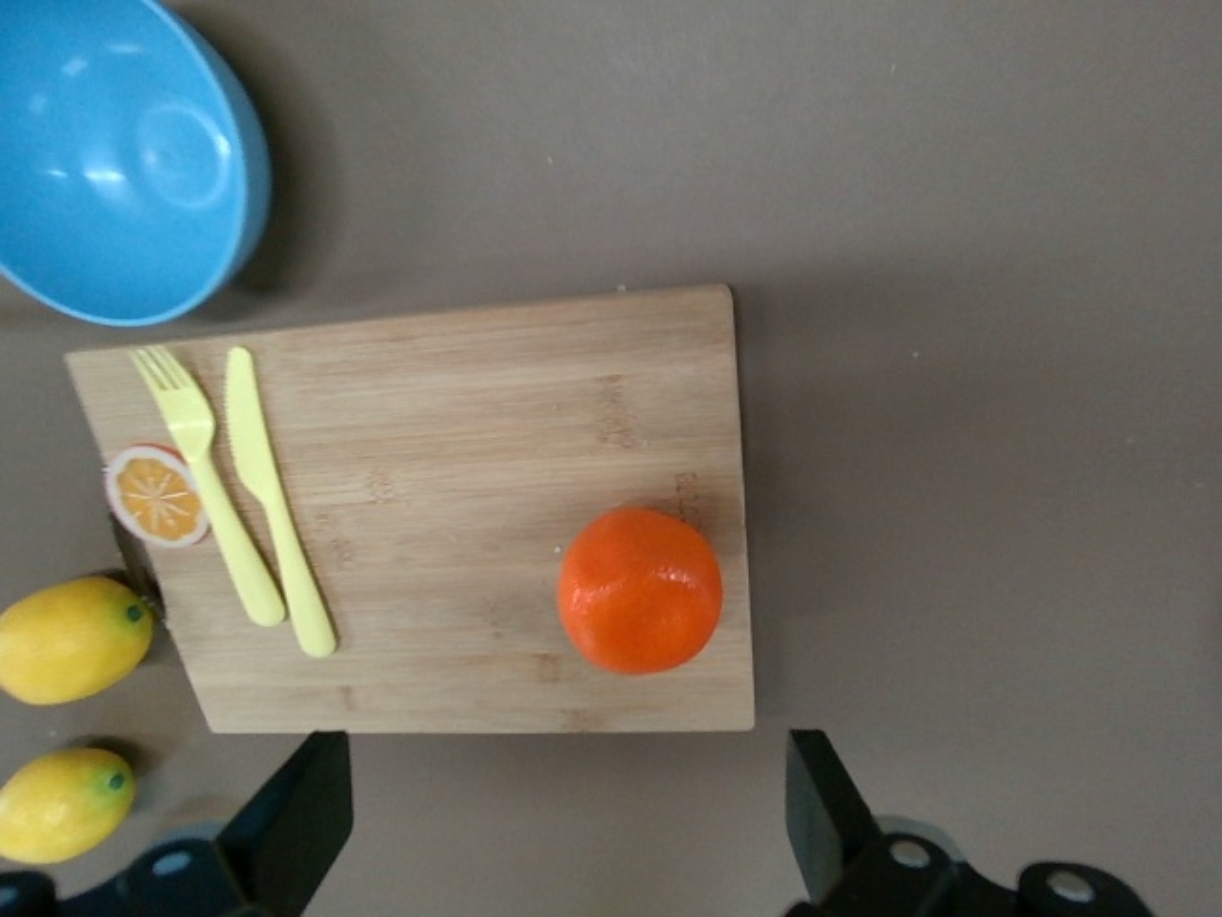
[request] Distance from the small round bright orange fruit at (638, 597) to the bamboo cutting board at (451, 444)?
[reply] approx 123 millimetres
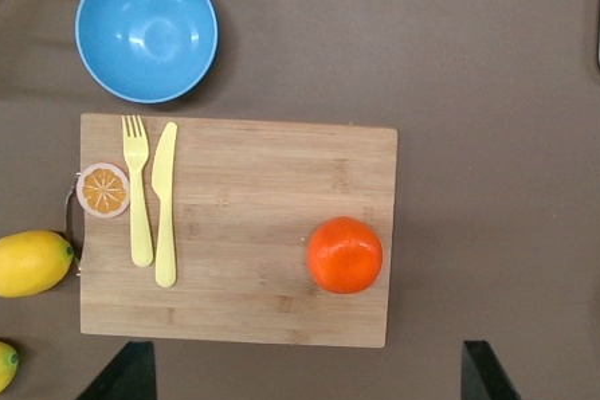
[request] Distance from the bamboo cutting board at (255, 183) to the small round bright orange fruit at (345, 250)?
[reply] approx 126 millimetres
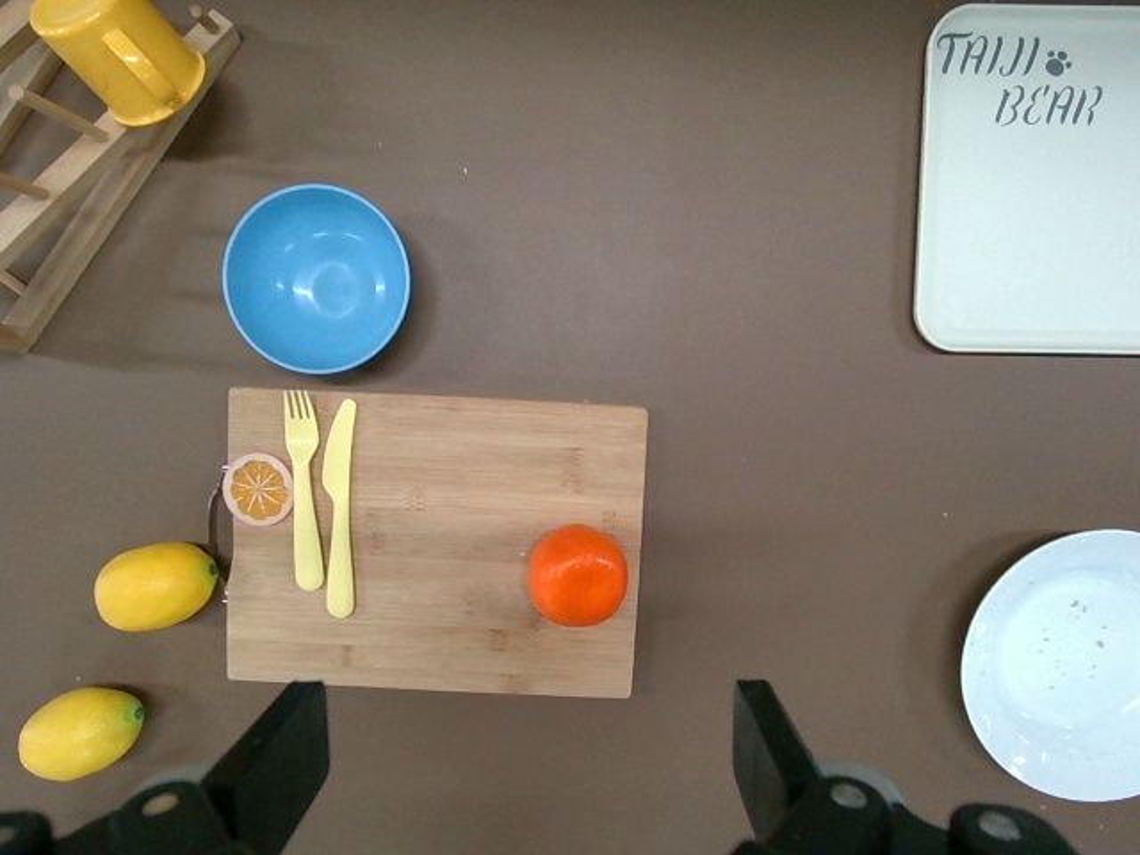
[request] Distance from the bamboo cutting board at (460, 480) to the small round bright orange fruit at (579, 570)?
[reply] approx 127 millimetres
